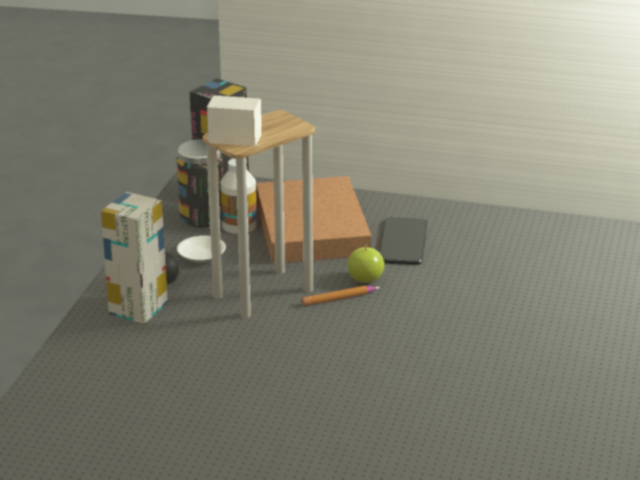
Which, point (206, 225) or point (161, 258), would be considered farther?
point (206, 225)

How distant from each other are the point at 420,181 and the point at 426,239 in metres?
0.480

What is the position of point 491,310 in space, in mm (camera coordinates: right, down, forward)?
(272, 112, 2586)

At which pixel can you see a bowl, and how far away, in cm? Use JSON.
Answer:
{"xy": [197, 249], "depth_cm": 275.7}

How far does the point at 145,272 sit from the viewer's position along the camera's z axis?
2.524 m

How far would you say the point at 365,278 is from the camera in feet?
8.657

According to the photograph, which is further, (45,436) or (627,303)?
(627,303)

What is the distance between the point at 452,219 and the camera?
285.5 centimetres

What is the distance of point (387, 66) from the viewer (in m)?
3.158

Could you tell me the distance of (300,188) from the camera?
287.5 cm

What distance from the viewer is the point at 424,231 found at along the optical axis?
2.800 m

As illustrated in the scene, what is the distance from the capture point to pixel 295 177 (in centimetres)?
332.8

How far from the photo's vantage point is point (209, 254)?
2.741 m

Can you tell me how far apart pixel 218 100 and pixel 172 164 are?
83.85 inches

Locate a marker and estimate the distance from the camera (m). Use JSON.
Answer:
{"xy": [337, 295], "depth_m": 2.609}

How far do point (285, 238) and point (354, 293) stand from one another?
0.569 feet

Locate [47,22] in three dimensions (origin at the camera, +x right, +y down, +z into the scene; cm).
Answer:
(-92.4, -73.7, 553.0)

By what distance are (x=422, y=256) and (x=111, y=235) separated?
54.0 cm

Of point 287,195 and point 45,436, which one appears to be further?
point 287,195
